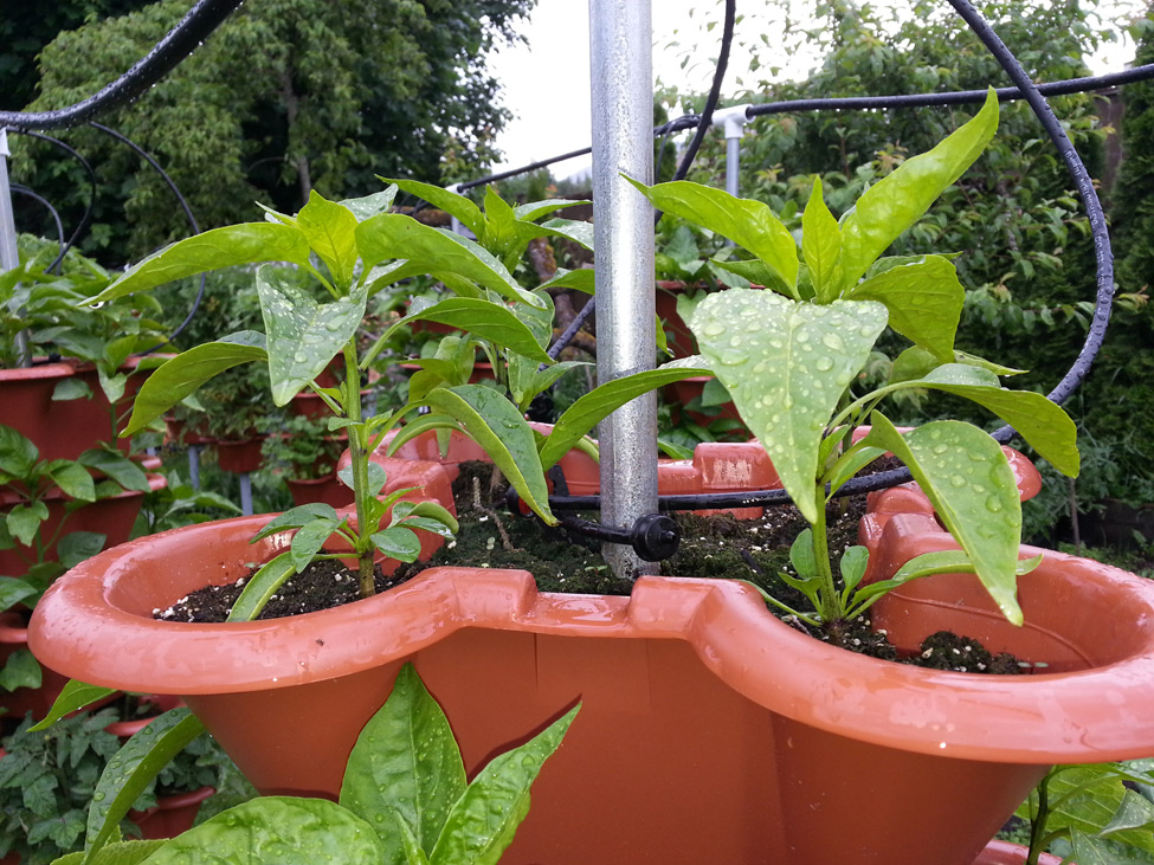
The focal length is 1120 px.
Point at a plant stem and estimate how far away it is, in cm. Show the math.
Position in the image: (360, 473)
Edges: (350, 341), (367, 596)
Size in pixels = √((367 - 350)² + (596 - 341)²) = 256 px
Actual size ≈ 8.4 cm
Depth = focal length × actual size / size in pixels = 1120 × 8.4 / 256 = 36.8 cm
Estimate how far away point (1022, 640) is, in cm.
32.8
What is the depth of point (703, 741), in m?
0.330
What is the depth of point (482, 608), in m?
0.330
